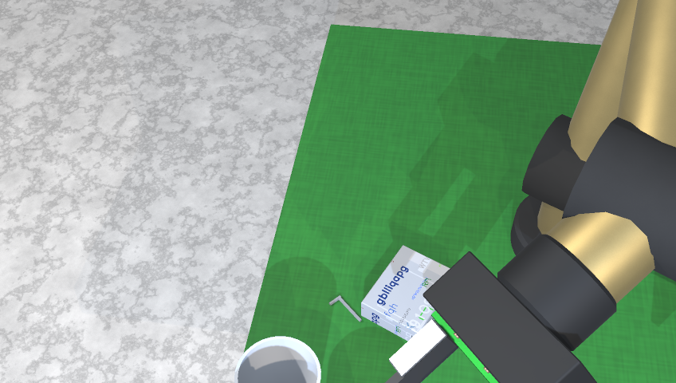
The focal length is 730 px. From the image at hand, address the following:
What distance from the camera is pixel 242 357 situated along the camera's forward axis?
2.127ft

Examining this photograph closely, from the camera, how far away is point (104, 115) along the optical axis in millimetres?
2010

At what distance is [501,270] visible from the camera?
0.519 meters

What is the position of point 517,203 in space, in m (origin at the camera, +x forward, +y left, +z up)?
(0.855, -0.209, -0.013)

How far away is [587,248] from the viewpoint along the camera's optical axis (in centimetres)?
48.9

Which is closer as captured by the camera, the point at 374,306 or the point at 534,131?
the point at 374,306

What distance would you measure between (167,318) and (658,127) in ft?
4.201

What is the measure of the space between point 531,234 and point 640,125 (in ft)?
0.940

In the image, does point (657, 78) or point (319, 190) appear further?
point (319, 190)

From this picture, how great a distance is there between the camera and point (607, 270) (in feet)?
1.589

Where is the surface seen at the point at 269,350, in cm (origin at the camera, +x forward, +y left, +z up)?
(66.7, 6.3, -14.4)

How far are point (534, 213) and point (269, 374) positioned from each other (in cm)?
33.4

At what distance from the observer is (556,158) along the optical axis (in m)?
0.696

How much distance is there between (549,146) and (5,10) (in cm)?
212.8

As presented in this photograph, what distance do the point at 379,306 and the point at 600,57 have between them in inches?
12.44

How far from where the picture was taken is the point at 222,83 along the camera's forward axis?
2.081 metres

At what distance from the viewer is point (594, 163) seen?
0.493m

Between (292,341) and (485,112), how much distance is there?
1.455ft

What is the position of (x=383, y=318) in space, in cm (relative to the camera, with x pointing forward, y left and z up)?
(74.1, -4.5, -12.8)

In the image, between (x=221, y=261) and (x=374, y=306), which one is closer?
(x=374, y=306)

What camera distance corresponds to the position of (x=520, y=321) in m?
0.495

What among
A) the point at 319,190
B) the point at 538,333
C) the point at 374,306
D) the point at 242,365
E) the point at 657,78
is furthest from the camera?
the point at 319,190

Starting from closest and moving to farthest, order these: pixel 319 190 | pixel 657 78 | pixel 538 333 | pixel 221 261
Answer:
pixel 538 333 → pixel 657 78 → pixel 319 190 → pixel 221 261
